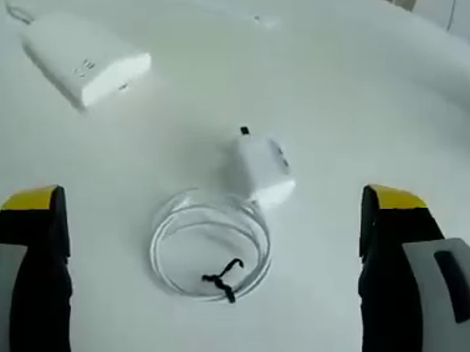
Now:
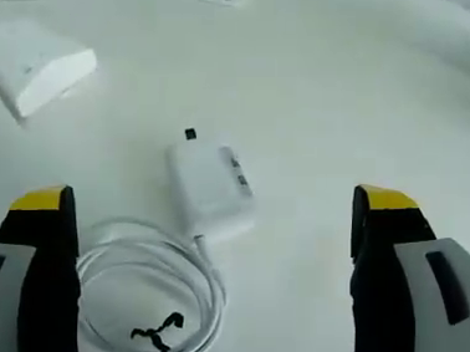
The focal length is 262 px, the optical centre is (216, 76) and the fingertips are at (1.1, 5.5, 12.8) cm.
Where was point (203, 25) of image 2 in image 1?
[239, 41]
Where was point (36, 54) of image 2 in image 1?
[96, 51]
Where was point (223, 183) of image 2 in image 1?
[272, 164]
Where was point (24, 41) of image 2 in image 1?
[78, 37]
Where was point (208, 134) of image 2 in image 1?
[257, 131]
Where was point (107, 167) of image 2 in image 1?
[171, 152]
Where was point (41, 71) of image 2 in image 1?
[106, 69]
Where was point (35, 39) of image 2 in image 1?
[89, 37]
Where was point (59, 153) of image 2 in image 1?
[122, 141]
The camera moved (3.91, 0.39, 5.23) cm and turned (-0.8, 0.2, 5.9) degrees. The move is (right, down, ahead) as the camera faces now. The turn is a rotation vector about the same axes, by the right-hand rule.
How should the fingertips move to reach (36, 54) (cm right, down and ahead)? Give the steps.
In image 1: (96, 51)
Lens distortion: too large to triangulate
Estimated depth: about 21.2 cm
Right of the camera: about -17.6 cm
Down from the camera: about -2.2 cm
From the fingertips = (right, down, depth) - fingertips = (-17.6, -2.2, 21.2) - (1.1, 5.5, 12.8) = (-18.7, -7.7, 8.4) cm
Is that point where the fingertips would close? no
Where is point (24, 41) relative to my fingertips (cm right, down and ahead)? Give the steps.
In image 1: (78, 37)
Lens distortion: too large to triangulate
Estimated depth: about 23.2 cm
Right of the camera: about -21.3 cm
Down from the camera: about -3.9 cm
From the fingertips = (right, down, depth) - fingertips = (-21.3, -3.9, 23.2) - (1.1, 5.5, 12.8) = (-22.4, -9.4, 10.4) cm
Is that point where the fingertips would close? no
